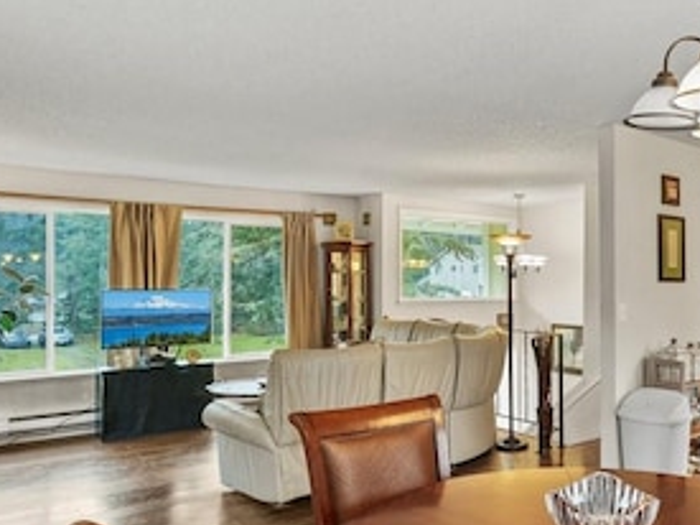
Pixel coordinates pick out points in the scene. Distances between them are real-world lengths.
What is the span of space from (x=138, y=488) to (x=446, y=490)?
11.9ft

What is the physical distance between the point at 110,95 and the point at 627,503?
3532mm

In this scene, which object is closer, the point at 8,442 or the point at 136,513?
the point at 136,513

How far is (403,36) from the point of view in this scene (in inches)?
115

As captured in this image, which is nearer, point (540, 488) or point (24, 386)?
point (540, 488)

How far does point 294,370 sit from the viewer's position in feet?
13.9

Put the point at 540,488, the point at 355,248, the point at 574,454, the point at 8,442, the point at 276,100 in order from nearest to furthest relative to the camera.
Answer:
the point at 540,488
the point at 276,100
the point at 574,454
the point at 8,442
the point at 355,248

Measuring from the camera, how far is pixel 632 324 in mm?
4218

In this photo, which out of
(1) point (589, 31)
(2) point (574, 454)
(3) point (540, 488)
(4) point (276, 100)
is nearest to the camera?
(3) point (540, 488)

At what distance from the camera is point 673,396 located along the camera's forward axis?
3.80m

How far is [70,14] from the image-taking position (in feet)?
9.59

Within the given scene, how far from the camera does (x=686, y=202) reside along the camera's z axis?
4.57 metres

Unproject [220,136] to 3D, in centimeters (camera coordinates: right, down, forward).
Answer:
(-80, -85, 507)

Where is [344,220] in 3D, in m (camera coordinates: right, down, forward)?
(0.02, -0.48, 8.33)

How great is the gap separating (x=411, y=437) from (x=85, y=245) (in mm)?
5558

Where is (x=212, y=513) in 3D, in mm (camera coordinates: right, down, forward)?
(-737, 1455, 4310)

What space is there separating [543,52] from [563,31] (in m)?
0.26

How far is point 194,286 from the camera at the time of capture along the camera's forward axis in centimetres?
748

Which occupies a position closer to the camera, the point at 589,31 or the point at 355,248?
the point at 589,31

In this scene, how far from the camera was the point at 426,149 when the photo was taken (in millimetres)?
5274

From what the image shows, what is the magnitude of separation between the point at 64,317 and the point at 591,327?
4631 millimetres

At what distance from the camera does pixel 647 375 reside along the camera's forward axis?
4235 millimetres

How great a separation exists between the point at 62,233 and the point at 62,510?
307cm
